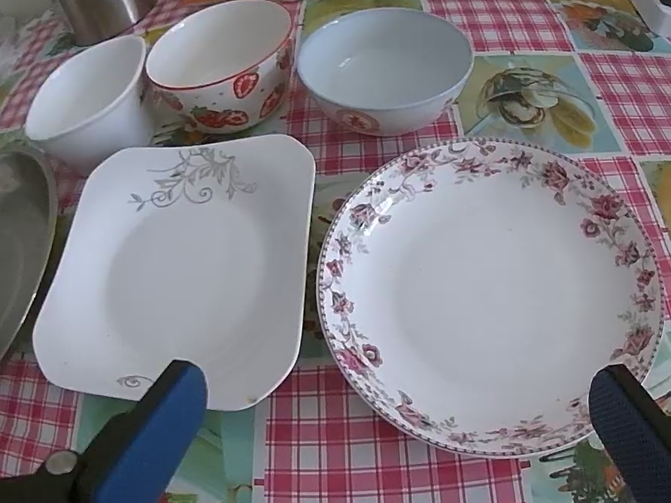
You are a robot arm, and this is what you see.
The physical width of the white bowl at (x=383, y=71) comes out to 11.1 centimetres.
Straight-line distance, the floral plate at (x=483, y=275) to the white bowl at (x=383, y=71): 16.1 centimetres.
Relative to the camera, the square white plate at (x=186, y=244) sits at a depth of 26.6 centimetres.
Depth comparison of the white bowl at (x=383, y=71) and the floral plate at (x=483, y=275): the farther is the white bowl.
